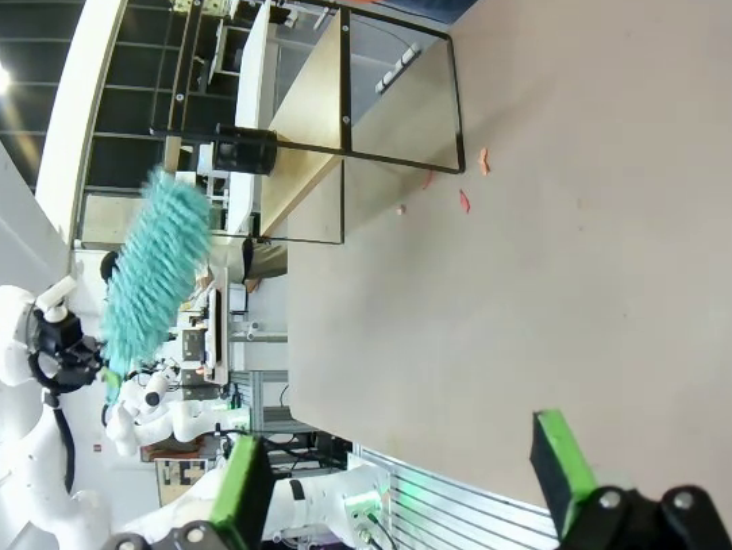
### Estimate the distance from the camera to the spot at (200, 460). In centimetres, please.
301.8

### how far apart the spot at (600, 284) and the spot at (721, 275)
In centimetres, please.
11.7

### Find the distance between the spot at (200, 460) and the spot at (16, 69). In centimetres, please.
531.8

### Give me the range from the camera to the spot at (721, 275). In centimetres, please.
27.5

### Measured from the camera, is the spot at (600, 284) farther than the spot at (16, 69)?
No.

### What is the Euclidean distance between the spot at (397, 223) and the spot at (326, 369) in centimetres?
40.2

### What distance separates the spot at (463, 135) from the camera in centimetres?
57.8

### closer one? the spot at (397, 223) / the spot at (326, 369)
spot at (397, 223)

